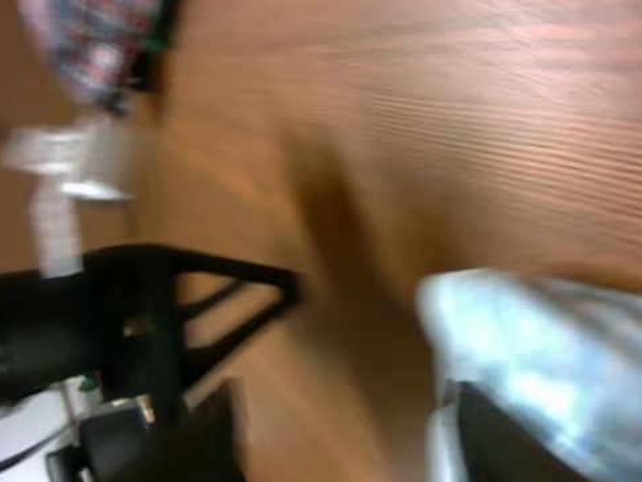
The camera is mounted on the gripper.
Report fingertip-to-cloth at (x=641, y=379) range.
about 3.3 in

